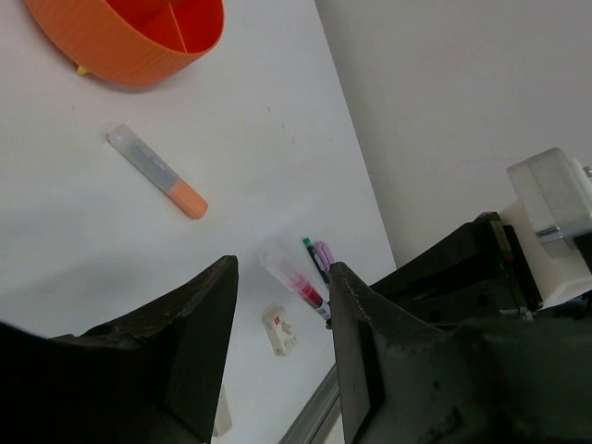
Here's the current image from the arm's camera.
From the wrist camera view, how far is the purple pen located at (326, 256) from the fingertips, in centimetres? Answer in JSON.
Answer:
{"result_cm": 43.7}
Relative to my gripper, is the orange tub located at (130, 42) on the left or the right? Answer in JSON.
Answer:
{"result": "left"}
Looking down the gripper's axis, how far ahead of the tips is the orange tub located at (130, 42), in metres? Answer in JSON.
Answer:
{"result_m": 0.202}
